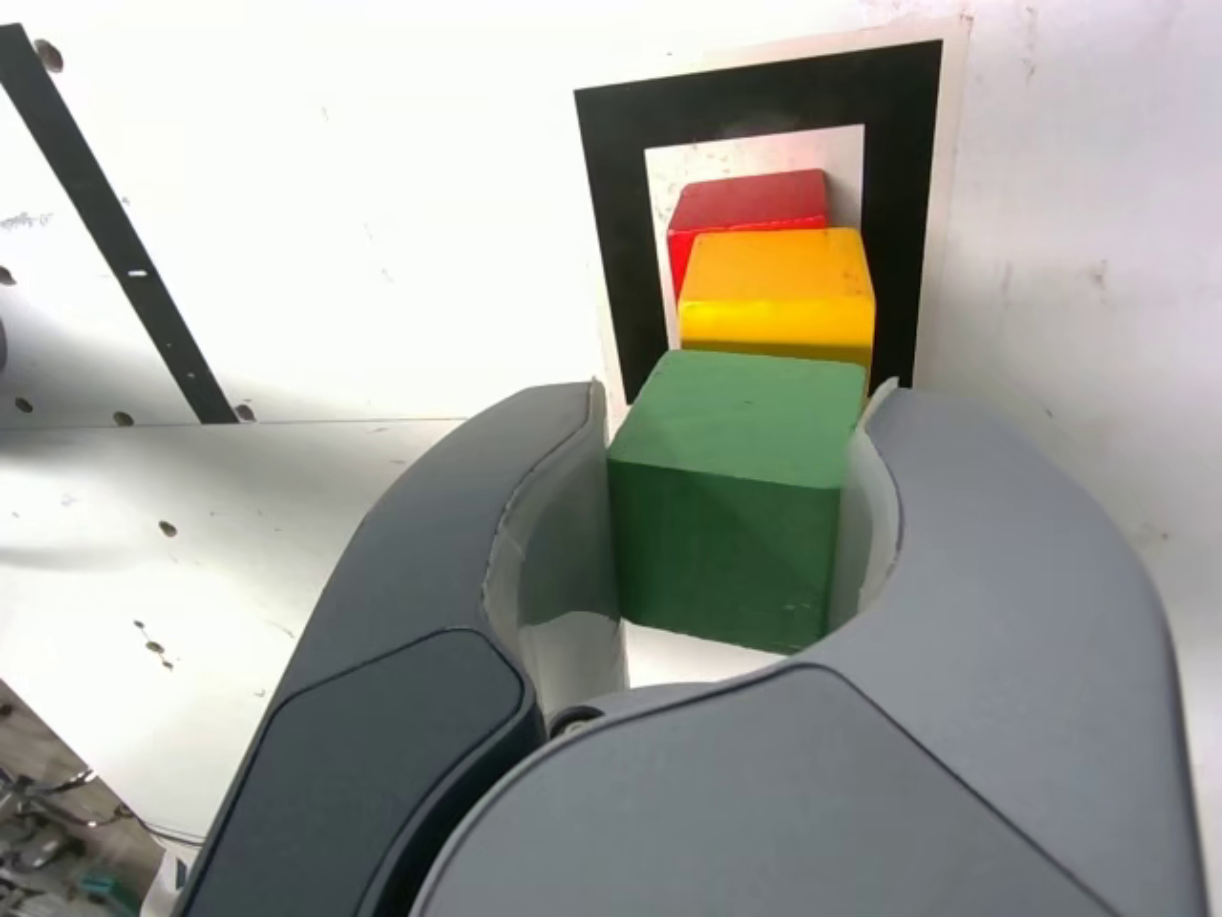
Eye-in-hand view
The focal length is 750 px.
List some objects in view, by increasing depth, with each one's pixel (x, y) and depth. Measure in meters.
- yellow cube: [797, 293]; 0.153 m
- red cube: [797, 199]; 0.194 m

